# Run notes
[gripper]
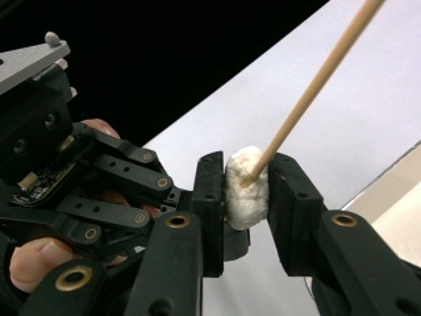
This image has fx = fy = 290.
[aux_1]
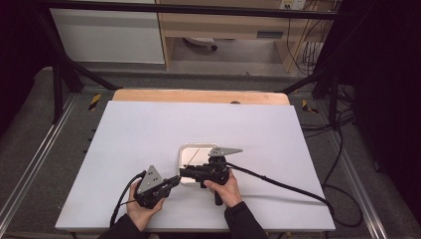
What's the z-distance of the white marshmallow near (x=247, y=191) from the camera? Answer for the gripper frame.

Close to 0.087 m.

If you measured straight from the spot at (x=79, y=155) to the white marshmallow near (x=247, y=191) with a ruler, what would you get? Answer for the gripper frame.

Straight line: 0.106 m.

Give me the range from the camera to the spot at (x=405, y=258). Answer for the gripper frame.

Approximately 0.137 m.

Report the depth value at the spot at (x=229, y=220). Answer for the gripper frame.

Close to 0.088 m.

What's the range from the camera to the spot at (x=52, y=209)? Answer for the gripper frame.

About 0.142 m from the camera.

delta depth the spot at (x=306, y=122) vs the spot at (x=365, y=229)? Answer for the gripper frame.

The spot at (x=306, y=122) sits 0.203 m further back.

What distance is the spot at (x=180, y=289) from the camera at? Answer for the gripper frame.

Close to 0.045 m.

